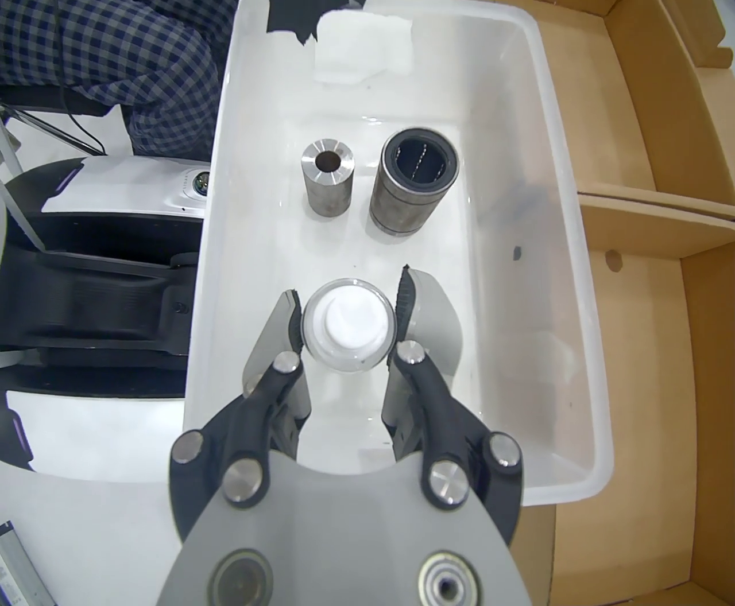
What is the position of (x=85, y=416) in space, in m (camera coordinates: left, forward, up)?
(0.426, 0.409, -0.192)

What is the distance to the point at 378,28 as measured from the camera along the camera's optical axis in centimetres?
18.1

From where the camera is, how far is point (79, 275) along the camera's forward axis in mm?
482

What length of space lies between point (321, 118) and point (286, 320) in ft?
0.764

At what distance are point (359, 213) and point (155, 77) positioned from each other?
1.411ft

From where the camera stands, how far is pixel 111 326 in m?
0.500

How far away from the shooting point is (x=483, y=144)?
0.753 ft

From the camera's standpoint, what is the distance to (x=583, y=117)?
27.1 cm

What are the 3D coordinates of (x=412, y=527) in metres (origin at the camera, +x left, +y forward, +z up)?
(-0.011, 0.051, -0.045)

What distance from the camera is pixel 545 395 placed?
15.7cm

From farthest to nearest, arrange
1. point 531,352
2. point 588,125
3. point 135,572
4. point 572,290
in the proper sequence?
point 135,572 → point 588,125 → point 531,352 → point 572,290

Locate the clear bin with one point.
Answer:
[551, 172]

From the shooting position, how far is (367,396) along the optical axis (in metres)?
0.219

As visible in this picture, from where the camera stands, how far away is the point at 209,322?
13.2cm

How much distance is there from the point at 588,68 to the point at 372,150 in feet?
0.940

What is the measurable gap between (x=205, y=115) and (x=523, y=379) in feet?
1.994

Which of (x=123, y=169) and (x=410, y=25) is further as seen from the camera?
(x=123, y=169)

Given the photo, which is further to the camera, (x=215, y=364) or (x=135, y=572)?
(x=135, y=572)
